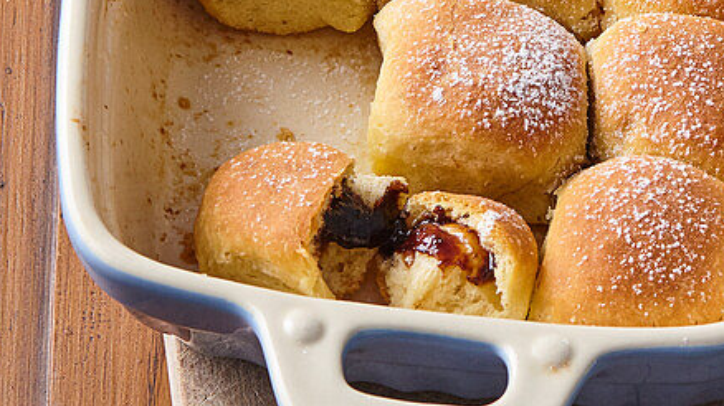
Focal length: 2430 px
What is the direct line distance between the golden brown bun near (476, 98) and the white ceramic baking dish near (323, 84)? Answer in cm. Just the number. 6.7
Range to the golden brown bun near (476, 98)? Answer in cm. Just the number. 67.7
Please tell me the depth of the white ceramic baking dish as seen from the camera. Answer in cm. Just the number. 72.3
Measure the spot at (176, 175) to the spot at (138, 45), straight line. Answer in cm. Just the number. 3.9
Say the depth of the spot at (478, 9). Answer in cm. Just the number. 69.3
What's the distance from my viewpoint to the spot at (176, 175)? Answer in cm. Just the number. 70.4
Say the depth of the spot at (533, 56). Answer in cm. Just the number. 68.6
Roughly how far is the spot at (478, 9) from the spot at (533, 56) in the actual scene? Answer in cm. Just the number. 2.2
